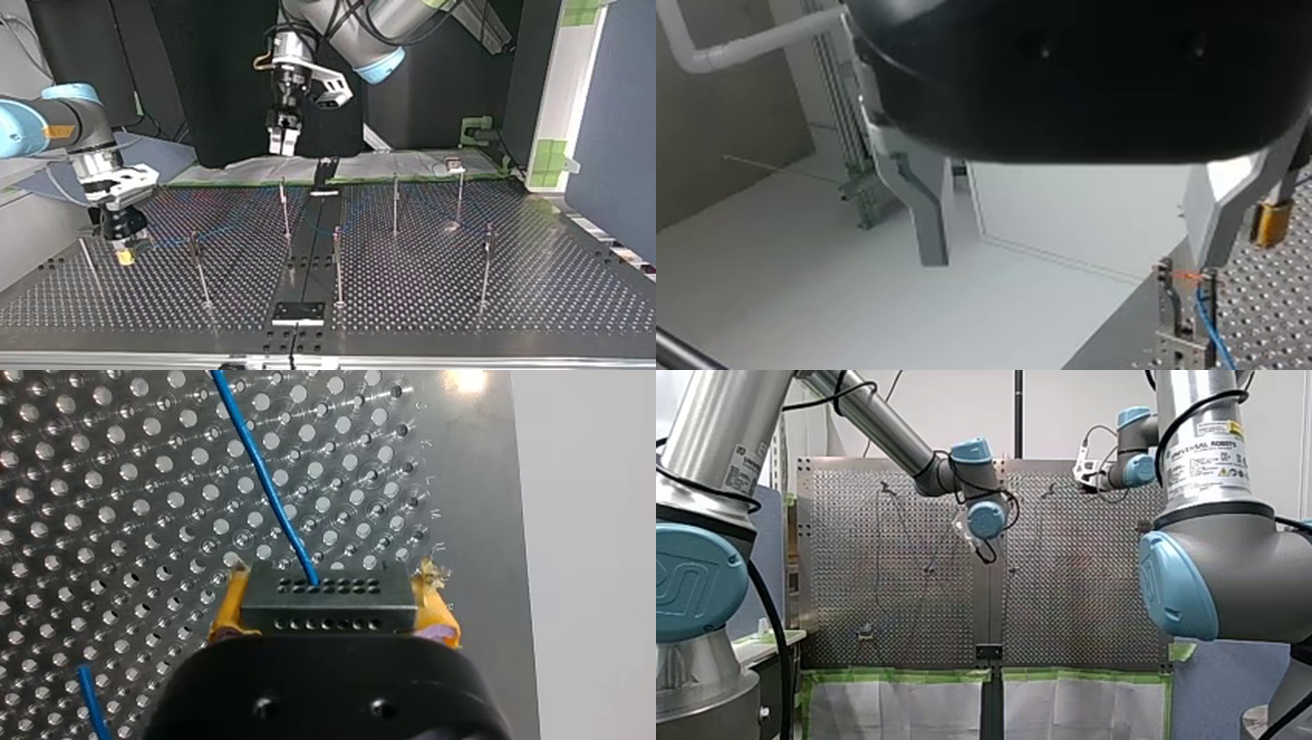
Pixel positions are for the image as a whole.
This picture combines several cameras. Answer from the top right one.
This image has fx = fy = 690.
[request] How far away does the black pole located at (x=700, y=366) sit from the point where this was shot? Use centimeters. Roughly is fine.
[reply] 66 cm
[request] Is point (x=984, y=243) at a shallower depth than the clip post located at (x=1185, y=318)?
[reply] nope
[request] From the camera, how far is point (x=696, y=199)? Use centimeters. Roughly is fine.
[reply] 253 cm
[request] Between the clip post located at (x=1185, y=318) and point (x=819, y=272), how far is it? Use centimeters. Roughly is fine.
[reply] 176 cm
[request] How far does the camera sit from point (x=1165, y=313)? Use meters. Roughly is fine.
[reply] 0.38 m
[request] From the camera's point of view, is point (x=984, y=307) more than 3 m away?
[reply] nope
